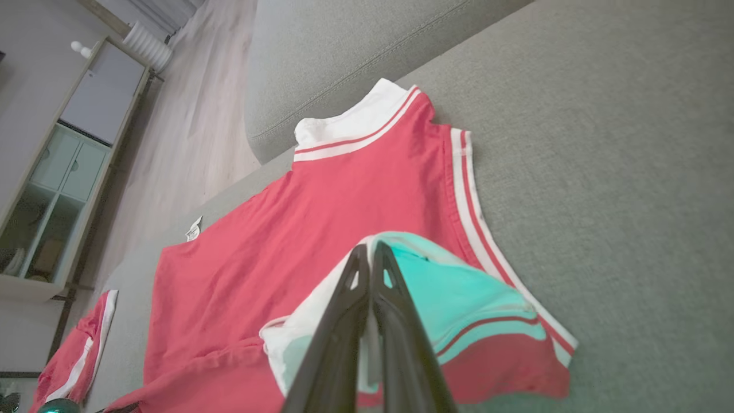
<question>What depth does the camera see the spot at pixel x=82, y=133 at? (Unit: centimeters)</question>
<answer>177.4</answer>
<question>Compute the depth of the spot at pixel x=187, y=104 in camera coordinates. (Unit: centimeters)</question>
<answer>188.0</answer>
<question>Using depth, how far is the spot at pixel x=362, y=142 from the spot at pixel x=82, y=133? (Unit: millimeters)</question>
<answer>2453</answer>
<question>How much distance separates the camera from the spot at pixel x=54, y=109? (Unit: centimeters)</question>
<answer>189.6</answer>
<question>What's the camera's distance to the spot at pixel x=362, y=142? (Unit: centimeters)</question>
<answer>27.6</answer>
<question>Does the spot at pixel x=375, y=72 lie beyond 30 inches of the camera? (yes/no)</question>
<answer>no</answer>
